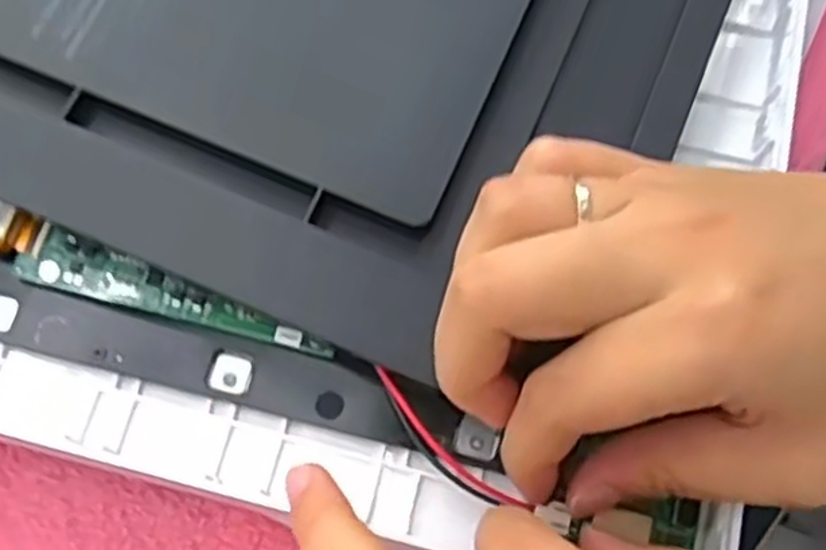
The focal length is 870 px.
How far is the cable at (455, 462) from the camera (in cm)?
23.2
